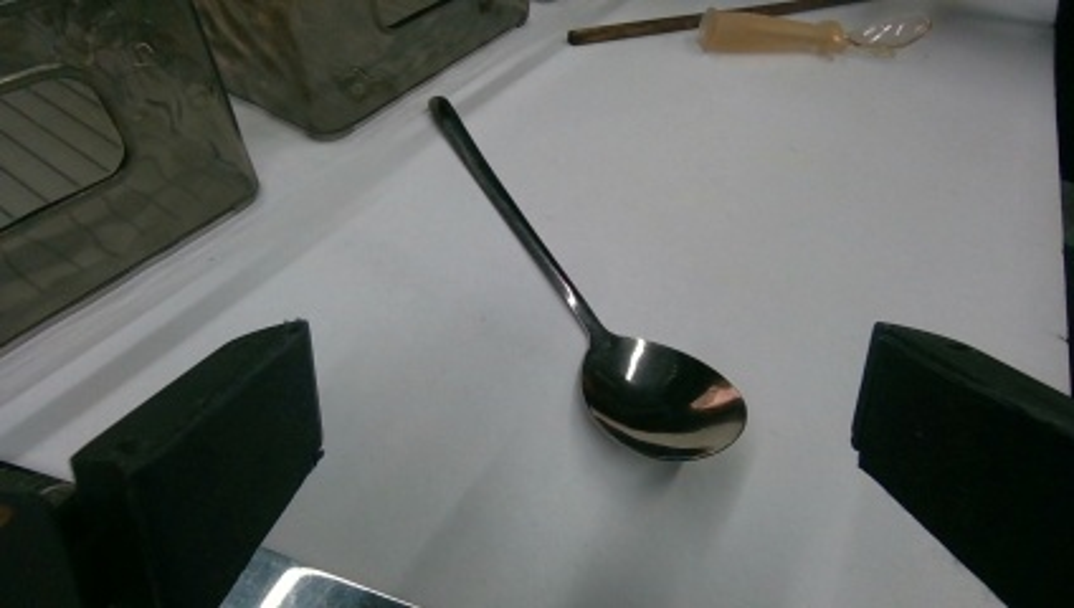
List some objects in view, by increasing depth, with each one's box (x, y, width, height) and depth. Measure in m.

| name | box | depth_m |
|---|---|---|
| metal spoon | [431, 96, 316, 365] | 0.142 |
| transparent gray plastic bin | [0, 0, 258, 345] | 0.145 |
| transparent gray plastic bin | [195, 0, 334, 139] | 0.196 |
| beige plastic tool | [699, 8, 233, 48] | 0.285 |

